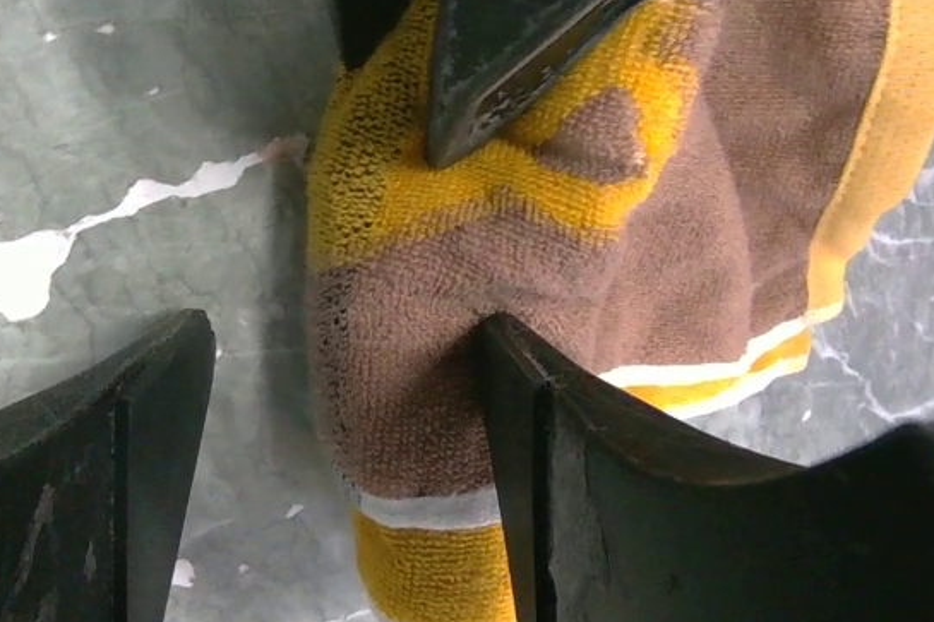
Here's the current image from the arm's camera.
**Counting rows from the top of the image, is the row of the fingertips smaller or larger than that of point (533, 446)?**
Smaller.

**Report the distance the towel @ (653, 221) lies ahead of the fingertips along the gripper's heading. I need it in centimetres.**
3

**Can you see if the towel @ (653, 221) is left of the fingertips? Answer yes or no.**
No.

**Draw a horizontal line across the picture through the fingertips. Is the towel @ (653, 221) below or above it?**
Above.

